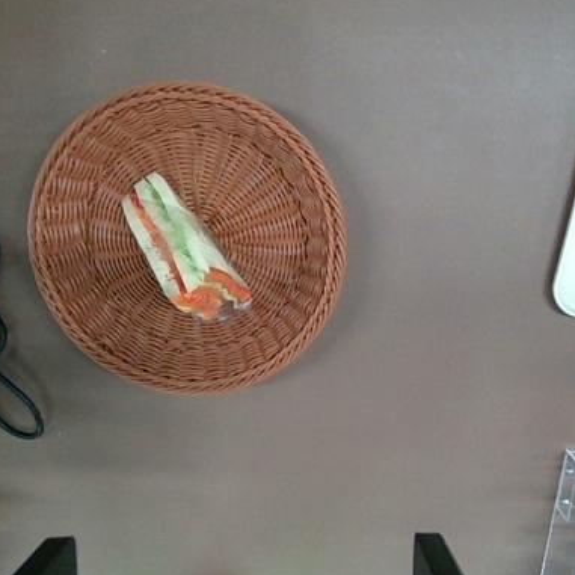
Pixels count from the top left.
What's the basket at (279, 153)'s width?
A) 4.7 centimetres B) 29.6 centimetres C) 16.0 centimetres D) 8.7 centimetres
B
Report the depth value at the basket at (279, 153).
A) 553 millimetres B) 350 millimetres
A
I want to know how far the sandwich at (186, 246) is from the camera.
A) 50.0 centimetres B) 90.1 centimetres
A
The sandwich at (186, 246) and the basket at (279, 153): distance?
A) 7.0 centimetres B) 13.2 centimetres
B
